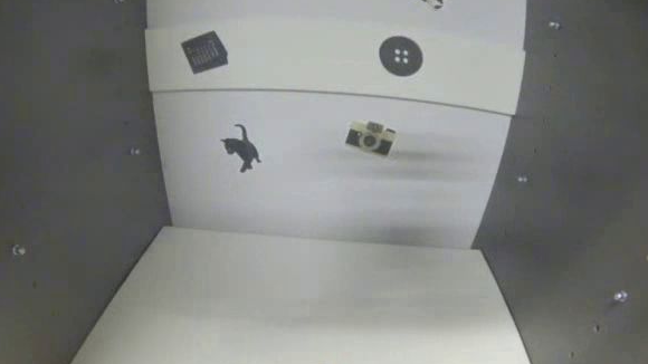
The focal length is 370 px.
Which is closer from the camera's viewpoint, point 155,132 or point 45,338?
point 45,338

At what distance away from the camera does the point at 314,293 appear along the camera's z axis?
280 mm

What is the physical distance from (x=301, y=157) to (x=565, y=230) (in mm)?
242

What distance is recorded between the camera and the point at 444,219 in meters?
0.369

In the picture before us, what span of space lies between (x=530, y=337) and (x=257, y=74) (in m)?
0.343

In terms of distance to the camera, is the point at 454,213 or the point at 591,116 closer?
the point at 591,116

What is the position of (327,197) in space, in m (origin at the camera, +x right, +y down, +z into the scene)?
(0.004, 0.017, 0.366)

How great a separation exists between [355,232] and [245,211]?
4.68 inches

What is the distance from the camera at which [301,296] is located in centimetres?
27.5

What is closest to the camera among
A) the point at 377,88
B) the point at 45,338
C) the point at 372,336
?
the point at 45,338

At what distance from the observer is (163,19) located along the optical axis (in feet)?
0.960

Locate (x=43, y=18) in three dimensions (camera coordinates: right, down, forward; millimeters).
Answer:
(-163, -126, 152)

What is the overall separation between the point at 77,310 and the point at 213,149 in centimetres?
21.4

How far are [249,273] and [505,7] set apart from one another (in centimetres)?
36.7

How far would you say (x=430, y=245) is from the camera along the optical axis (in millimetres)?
380

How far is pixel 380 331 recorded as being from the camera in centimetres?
24.4

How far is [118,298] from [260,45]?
279 mm

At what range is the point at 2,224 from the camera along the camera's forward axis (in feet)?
0.458

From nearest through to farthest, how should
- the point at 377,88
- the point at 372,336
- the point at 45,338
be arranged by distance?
1. the point at 45,338
2. the point at 372,336
3. the point at 377,88

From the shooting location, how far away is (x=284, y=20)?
0.974 feet

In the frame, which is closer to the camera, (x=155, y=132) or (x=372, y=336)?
(x=372, y=336)

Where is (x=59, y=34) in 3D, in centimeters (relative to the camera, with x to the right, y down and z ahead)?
(-16.4, -12.0, 17.3)

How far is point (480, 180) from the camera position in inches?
13.71
